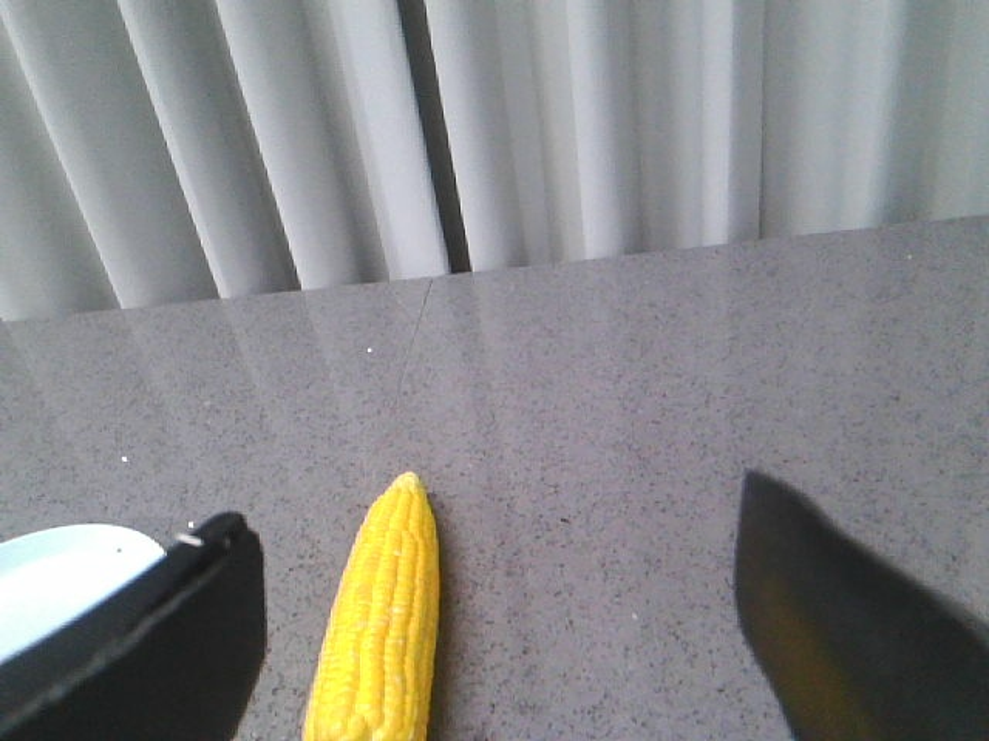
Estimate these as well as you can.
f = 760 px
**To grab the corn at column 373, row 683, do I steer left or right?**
left

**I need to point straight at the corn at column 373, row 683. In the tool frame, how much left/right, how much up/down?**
left by 50 millimetres, down by 155 millimetres

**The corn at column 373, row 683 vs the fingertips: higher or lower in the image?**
lower

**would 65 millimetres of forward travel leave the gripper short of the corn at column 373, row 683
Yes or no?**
yes

